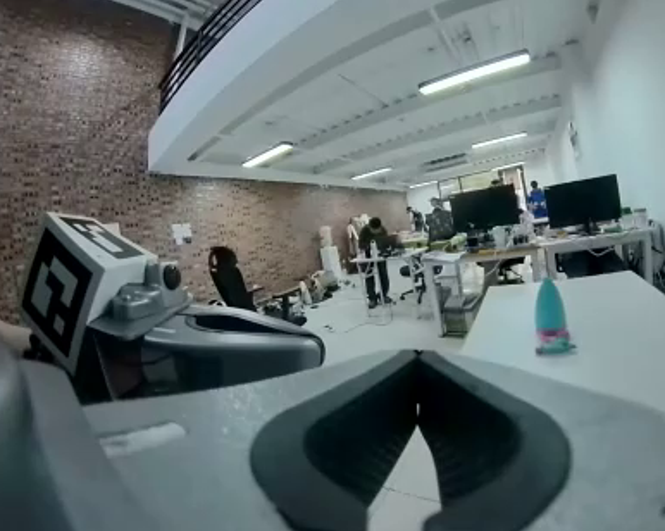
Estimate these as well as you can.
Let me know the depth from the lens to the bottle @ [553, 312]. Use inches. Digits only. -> 18.3
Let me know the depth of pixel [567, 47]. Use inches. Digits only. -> 55.1
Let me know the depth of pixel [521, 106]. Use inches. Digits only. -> 111.7
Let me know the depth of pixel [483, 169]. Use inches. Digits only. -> 143.6
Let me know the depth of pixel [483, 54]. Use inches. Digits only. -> 73.4
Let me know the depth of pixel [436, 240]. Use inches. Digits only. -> 96.0
